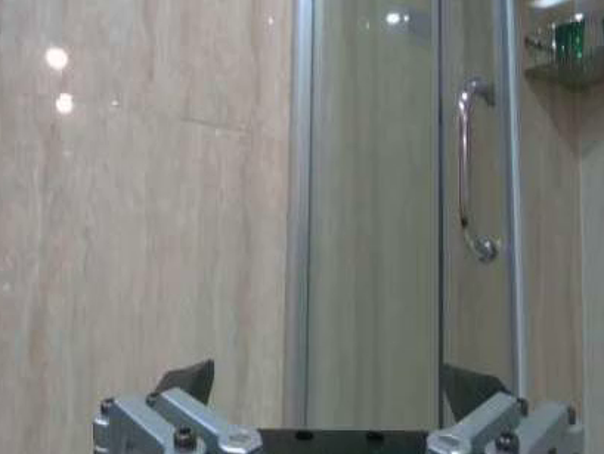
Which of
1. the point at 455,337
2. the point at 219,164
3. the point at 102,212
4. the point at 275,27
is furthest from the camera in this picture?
the point at 275,27

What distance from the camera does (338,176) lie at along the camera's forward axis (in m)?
0.93

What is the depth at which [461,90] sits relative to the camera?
582 millimetres

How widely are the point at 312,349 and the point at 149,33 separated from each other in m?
0.51

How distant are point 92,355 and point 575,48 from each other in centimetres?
124.0

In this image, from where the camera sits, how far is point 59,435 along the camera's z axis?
74.7cm

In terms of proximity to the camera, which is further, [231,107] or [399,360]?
[231,107]

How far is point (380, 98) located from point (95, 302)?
524 millimetres

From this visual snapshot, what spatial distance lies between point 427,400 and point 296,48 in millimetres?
571

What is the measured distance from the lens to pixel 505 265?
1.783ft

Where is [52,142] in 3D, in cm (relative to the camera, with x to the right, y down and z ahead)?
(-39.6, -10.1, 76.4)

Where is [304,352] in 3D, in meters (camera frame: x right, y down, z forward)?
(0.006, 0.172, 0.886)

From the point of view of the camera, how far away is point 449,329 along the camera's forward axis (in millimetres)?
579

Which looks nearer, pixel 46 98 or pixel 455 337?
pixel 455 337

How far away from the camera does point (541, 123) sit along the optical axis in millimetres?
1266

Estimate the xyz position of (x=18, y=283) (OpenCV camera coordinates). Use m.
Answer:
(-0.431, 0.064, 0.734)

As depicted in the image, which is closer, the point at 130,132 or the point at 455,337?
the point at 455,337

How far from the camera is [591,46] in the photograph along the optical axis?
3.976ft

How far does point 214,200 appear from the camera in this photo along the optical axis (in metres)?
0.87

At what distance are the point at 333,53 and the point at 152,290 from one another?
0.49 meters

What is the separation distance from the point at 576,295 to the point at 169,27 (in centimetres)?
112.9

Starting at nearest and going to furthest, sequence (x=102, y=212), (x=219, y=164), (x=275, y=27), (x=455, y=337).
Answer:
(x=455, y=337)
(x=102, y=212)
(x=219, y=164)
(x=275, y=27)

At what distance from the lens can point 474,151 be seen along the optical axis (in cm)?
56.1
